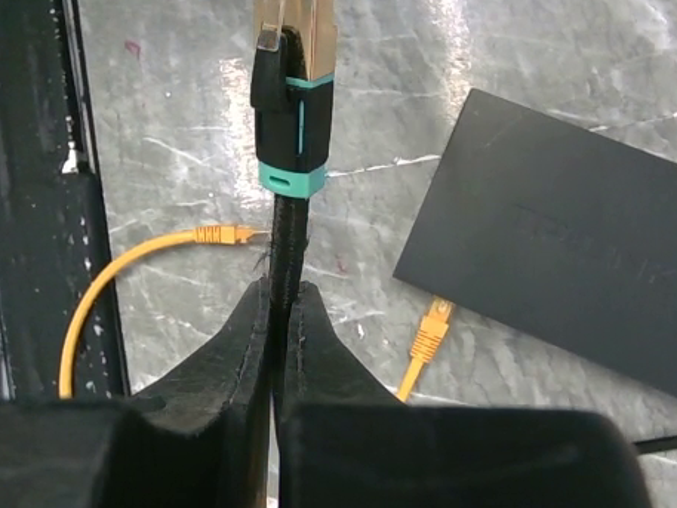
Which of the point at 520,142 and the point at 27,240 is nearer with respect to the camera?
the point at 520,142

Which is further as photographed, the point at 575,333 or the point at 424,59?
the point at 424,59

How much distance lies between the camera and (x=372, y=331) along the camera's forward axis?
31.4cm

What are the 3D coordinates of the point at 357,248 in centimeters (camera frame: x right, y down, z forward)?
(1.0, -0.3, 31.4)

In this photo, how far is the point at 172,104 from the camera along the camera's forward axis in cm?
32.3

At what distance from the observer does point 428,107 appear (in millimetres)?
308

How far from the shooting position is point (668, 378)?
0.906 feet

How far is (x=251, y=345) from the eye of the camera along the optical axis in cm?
9.9

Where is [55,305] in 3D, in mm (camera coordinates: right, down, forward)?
(-164, 30, 330)

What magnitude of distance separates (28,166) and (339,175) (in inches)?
7.25

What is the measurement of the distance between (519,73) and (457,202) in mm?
81

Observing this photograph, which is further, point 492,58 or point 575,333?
point 492,58

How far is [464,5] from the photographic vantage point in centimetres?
30.4

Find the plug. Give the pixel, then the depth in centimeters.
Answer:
(294, 12), 9.2 centimeters

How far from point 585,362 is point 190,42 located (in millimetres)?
273

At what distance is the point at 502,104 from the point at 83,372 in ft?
0.89

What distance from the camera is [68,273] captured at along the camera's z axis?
12.97 inches

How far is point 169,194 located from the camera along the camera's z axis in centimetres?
32.4
